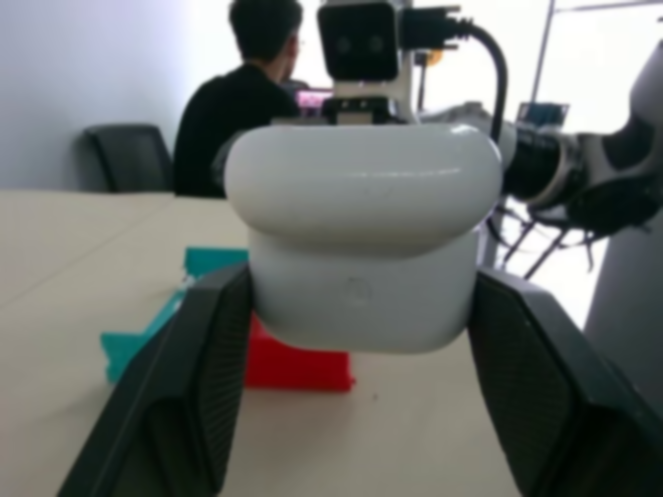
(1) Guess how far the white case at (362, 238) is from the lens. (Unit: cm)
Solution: The white case at (362, 238) sits about 8.1cm away.
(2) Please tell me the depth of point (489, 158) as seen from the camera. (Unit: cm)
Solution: The camera is 7.7cm from point (489, 158).
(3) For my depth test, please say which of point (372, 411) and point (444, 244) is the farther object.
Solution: Point (372, 411) is further away.
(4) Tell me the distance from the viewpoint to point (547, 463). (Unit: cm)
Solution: It's about 6.3cm away.
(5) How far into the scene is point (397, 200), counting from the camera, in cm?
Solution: Its depth is about 7.5cm.
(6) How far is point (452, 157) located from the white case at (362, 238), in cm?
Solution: approx 2.3cm
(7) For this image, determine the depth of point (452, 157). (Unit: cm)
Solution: 7.5cm or so.
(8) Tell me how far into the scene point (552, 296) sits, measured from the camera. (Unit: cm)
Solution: Estimated at 7.5cm.
